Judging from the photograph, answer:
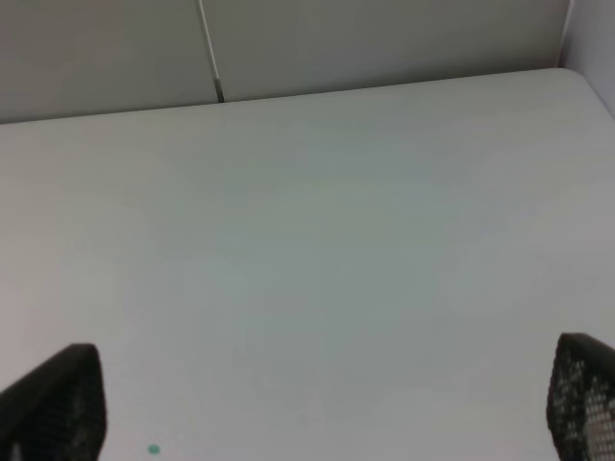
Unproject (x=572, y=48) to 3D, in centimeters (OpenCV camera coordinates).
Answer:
(29.6, -20.7, 66.6)

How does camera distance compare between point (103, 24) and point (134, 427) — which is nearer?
point (134, 427)

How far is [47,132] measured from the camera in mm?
659

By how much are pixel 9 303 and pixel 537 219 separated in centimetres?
45.2

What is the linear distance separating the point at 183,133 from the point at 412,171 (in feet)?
0.827

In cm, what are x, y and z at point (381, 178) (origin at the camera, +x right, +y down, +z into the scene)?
(6.9, -5.2, 56.2)

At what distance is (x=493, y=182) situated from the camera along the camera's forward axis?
54.7 cm

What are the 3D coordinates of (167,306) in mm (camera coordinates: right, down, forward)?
(-115, 60, 475)

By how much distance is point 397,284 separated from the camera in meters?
0.473

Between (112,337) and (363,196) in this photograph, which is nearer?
(112,337)

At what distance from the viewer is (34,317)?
470 millimetres

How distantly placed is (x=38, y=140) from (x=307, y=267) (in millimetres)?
358

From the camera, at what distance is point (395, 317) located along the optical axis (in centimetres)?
45.2

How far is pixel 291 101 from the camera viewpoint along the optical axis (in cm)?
66.2

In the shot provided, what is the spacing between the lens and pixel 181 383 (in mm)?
427

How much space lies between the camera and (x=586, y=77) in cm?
64.6

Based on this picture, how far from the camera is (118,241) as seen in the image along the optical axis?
0.529m

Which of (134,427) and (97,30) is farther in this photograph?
(97,30)

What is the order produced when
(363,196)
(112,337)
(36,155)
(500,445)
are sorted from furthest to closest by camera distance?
1. (36,155)
2. (363,196)
3. (112,337)
4. (500,445)

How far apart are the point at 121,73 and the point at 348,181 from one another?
11.76 inches

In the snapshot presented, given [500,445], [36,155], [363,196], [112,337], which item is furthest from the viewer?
[36,155]

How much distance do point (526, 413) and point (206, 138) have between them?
1.345 feet

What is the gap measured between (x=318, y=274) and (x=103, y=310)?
17.7cm
